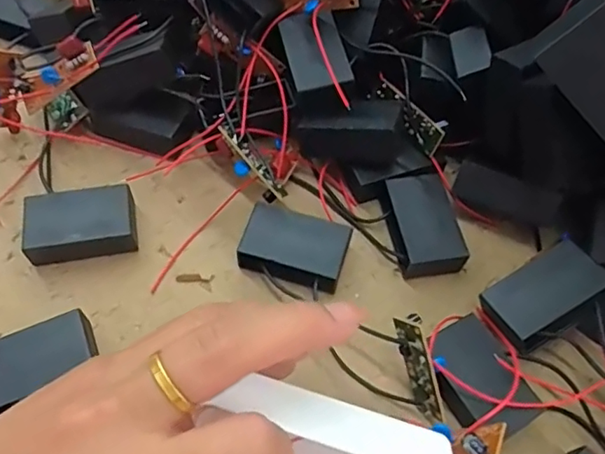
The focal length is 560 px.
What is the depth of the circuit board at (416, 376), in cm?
22.1
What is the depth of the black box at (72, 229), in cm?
26.2
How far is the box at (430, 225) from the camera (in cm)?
26.9
